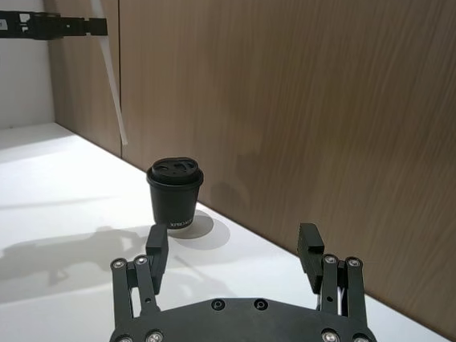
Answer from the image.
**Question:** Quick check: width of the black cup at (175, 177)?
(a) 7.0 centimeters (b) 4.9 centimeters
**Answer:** (a) 7.0 centimeters

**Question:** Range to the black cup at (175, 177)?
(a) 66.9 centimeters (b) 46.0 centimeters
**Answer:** (b) 46.0 centimeters

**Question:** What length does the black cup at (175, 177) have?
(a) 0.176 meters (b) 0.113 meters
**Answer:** (b) 0.113 meters

